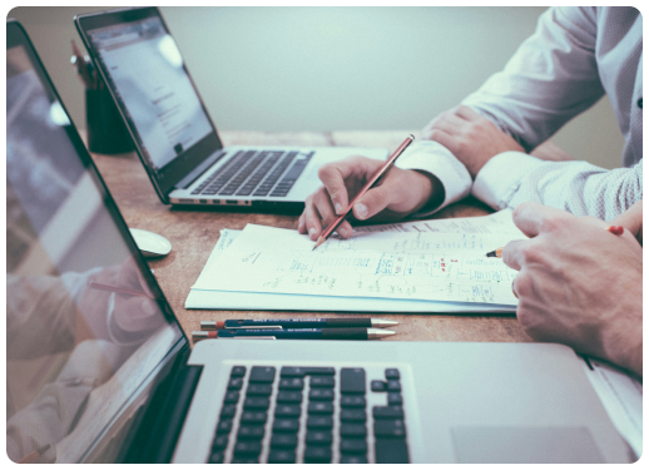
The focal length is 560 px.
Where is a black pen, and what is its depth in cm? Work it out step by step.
Location: (297, 334)
Endpoints: (192, 334), (395, 334)
Size in pixels = 395 - 192 = 203 px
Actual size: about 14.2 cm
Depth = focal length * actual size / size in pixels = 560 * 14.2 / 203 = 39.2 cm
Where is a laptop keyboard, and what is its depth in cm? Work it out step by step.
Location: (308, 416)
Endpoints: (221, 416), (404, 416)
Size in pixels = 404 - 221 = 183 px
Actual size: about 10.3 cm
Depth = focal length * actual size / size in pixels = 560 * 10.3 / 183 = 31.5 cm
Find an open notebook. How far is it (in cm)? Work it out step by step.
Location: (379, 253)
Endpoints: (193, 286), (514, 271)
Size in pixels = sqrt((514 - 193)^2 + (286 - 271)^2) = 321 px
Actual size: about 27.4 cm
Depth = focal length * actual size / size in pixels = 560 * 27.4 / 321 = 47.8 cm
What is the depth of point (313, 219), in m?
0.549
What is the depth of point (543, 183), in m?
0.607
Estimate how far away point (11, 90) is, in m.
0.307
